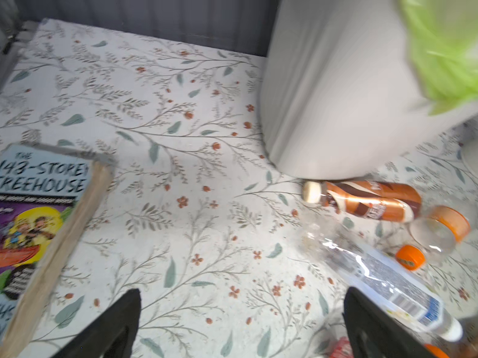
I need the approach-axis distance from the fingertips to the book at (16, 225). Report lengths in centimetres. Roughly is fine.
13 cm.
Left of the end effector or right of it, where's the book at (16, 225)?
Left.
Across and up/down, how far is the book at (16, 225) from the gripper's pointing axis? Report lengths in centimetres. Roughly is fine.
Left 25 cm / down 5 cm.
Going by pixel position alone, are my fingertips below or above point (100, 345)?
Above.
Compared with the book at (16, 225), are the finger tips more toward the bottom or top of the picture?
Bottom.
